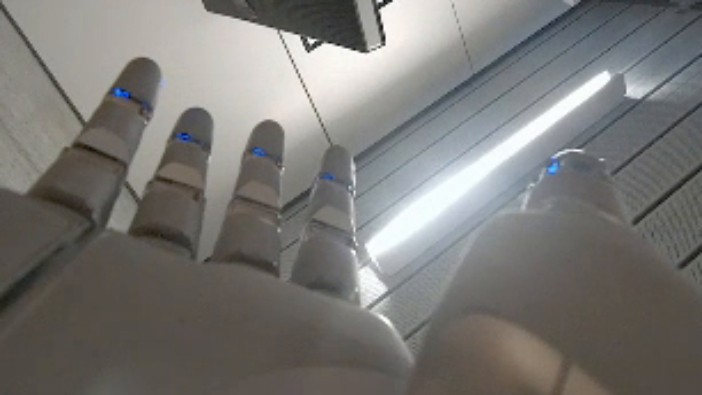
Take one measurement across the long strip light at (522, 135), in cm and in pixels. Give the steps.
Physical size ≈ 115.4 cm
Edges: (370, 250), (607, 72)
Size in the image = √((607 - 370)² + (250 - 72)²) = 296 px
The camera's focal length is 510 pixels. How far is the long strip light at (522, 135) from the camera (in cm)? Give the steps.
Distance = focal length × physical size / size in the image = 510 × 115.4 / 296 = 198.8 cm
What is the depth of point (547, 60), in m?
2.543
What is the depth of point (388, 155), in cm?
246.4
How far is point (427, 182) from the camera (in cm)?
220.2
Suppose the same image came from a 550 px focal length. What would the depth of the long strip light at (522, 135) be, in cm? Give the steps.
Distance = focal length × physical size / size in the image = 550 × 115.4 / 296 = 214.4 cm
